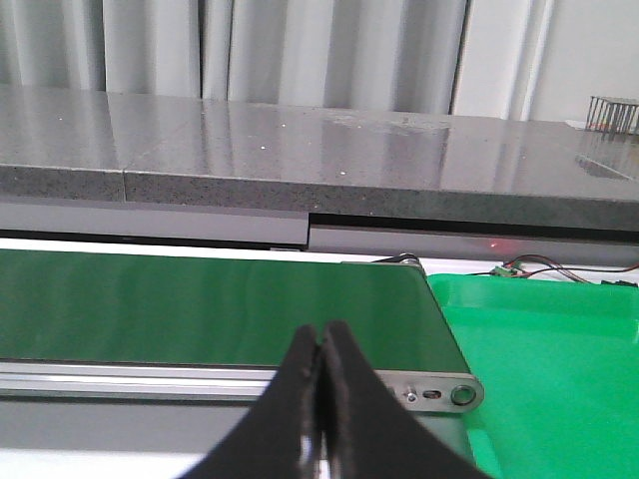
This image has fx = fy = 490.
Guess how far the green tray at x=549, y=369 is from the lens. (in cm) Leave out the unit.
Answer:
43.7
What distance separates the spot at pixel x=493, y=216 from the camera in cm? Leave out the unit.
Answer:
61.6
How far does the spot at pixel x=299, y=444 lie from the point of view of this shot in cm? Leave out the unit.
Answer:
6.8
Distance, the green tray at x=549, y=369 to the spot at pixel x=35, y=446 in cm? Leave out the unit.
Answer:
40.7
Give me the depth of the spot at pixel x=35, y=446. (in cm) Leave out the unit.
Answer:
32.7
